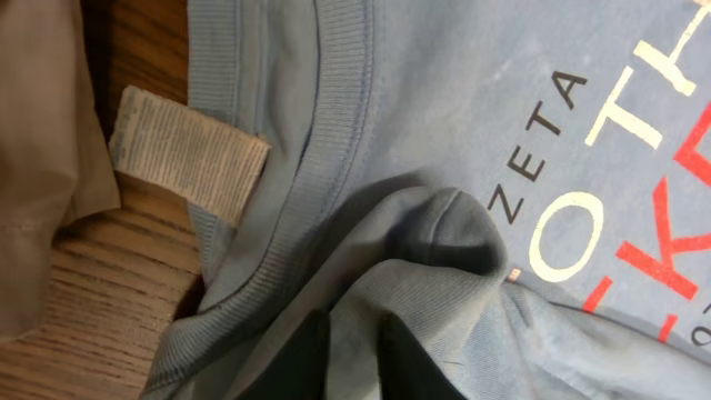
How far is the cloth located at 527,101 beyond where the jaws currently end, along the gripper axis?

Roughly 6.4 cm ahead of the tips.

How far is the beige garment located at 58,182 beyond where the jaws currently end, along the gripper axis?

Roughly 1.1 cm ahead of the tips.

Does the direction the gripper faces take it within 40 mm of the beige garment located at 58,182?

Nope.

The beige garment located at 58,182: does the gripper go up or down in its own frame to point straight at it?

Go up.

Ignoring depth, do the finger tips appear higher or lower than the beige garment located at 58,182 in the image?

In the image, the finger tips appear lower than the beige garment located at 58,182.

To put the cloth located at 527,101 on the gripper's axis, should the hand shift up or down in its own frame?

Go up.

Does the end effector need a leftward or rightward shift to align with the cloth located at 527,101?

Right, no doubt.

